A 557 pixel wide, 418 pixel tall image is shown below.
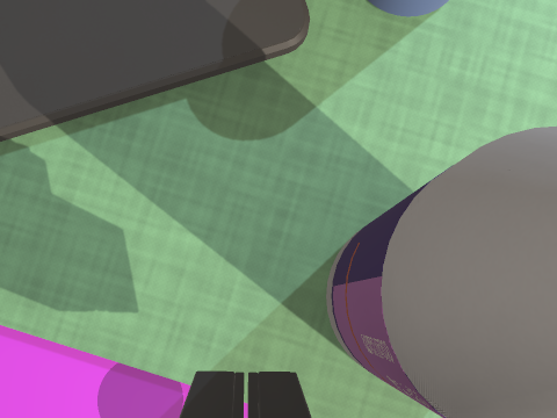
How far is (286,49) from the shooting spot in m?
0.209

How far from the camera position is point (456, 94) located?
215 millimetres

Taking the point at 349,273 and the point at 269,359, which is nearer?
the point at 349,273

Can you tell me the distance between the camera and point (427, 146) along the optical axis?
0.696ft

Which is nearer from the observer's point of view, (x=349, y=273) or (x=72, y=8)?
(x=349, y=273)

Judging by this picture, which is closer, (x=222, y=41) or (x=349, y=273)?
(x=349, y=273)

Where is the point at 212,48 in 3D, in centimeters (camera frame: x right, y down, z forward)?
(-2.0, -4.9, 20.6)

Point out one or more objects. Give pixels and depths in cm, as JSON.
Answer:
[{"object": "bottle", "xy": [498, 282], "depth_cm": 8.2}, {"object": "phone", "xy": [53, 62], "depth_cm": 20.3}]

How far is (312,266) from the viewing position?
0.675 ft

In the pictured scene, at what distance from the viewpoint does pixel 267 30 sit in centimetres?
20.7

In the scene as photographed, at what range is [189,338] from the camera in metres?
0.202

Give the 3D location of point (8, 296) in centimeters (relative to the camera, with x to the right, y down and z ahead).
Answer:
(-8.2, 2.7, 20.1)

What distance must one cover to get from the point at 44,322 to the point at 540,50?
17.6 cm

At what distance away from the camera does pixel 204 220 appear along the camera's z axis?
20.7 centimetres

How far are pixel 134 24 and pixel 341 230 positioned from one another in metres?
0.090

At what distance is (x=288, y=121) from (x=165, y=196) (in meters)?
0.045

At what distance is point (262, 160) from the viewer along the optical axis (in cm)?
21.0

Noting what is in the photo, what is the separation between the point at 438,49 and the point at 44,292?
0.473 ft
